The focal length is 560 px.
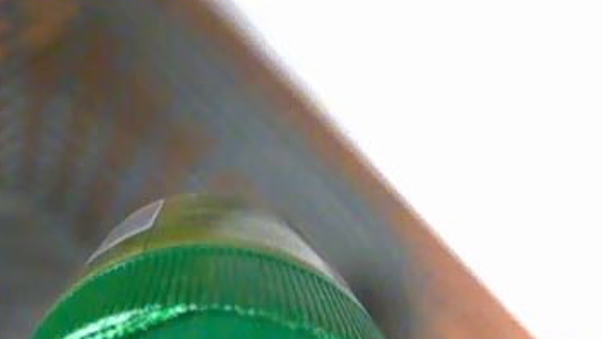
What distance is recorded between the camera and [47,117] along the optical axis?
499 millimetres

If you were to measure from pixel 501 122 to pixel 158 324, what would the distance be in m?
0.552

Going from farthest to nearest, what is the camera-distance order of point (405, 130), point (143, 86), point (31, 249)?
point (405, 130), point (143, 86), point (31, 249)

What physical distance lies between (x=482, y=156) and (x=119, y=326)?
0.576 metres

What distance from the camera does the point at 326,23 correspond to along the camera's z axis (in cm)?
64.0

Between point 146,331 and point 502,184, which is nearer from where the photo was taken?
point 146,331

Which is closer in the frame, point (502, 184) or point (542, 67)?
point (542, 67)

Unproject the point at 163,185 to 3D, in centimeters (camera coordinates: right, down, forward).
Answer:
(-13.4, 1.6, 52.4)

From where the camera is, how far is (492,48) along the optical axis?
541 mm

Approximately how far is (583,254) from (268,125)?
13.19 inches

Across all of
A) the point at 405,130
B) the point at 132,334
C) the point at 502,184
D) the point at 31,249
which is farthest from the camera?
the point at 405,130

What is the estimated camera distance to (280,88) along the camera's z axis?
64.6 cm

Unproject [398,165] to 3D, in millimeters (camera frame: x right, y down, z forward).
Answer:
(107, -4, 667)

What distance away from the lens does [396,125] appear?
0.650m

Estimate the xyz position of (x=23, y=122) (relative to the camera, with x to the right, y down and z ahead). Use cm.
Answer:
(-25.6, -4.4, 48.1)

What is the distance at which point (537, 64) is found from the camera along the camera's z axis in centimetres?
52.4

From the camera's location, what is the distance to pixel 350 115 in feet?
2.206

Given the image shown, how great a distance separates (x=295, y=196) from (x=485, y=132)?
0.641 ft

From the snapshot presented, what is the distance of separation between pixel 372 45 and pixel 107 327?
583 mm

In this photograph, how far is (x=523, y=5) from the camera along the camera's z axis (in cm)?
50.8

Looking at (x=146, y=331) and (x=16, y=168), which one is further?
(x=16, y=168)

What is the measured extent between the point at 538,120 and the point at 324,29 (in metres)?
0.240

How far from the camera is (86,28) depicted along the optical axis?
548mm
